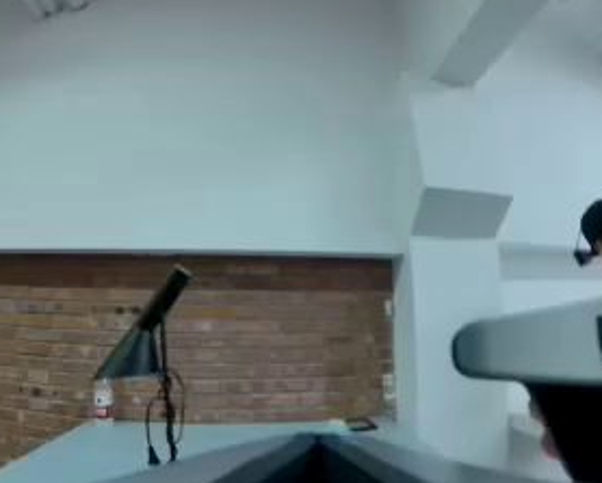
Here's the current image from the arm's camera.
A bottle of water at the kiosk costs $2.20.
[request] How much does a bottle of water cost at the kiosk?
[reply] $2.20
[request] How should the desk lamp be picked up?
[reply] Grip it by its upright stem and keep clear of the dangling cord.
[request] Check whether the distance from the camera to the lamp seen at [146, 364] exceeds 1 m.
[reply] No.
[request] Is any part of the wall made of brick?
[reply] Yes, the lower part of the back wall is brick.
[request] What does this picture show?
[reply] It shows an indoor space with a dark desk lamp on a pale table, a brick wall behind it, white walls above and to the side, and part of a person at the right edge.
